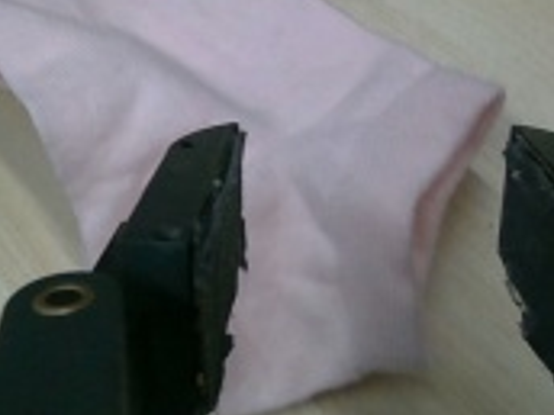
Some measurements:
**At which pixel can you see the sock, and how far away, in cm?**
165,24, 18.4 cm

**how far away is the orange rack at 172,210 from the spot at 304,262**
not in this picture

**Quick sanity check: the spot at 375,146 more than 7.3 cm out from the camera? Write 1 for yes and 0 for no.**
1

